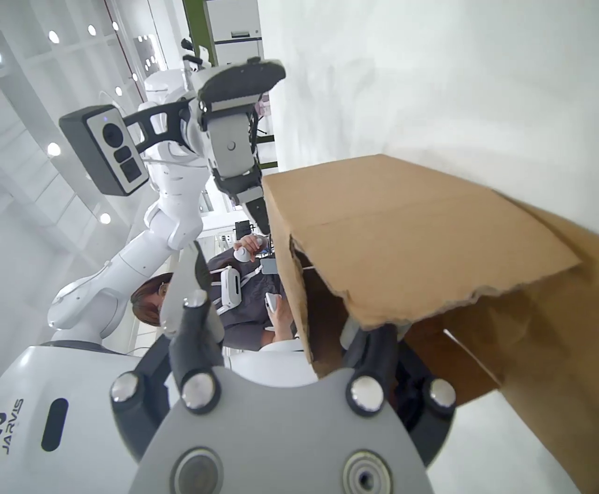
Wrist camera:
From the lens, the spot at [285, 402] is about 6cm away.
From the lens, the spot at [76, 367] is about 34cm away.
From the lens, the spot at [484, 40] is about 6cm away.
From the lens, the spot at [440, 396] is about 7cm away.
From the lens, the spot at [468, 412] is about 10cm away.
